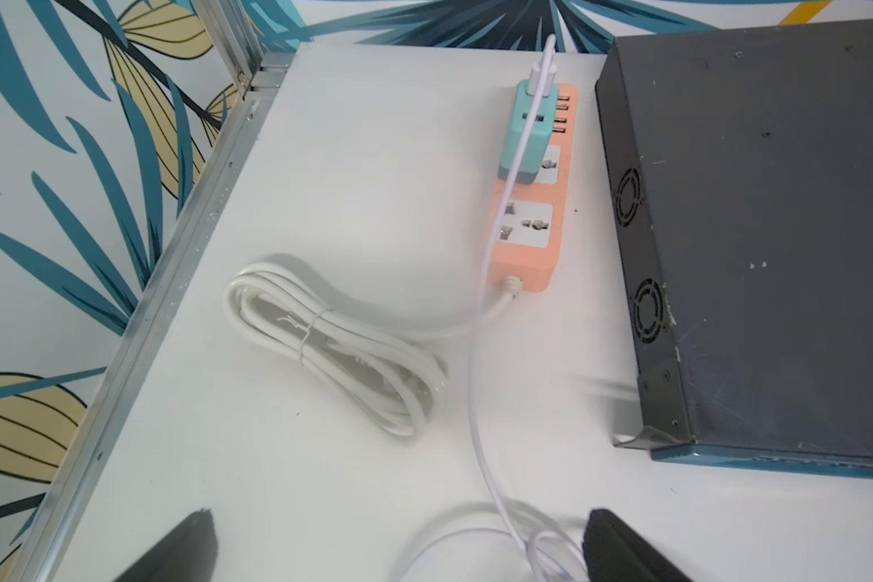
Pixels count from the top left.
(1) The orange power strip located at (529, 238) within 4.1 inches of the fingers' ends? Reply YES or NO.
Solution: NO.
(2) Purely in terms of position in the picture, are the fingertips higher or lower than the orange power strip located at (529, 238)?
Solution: Lower.
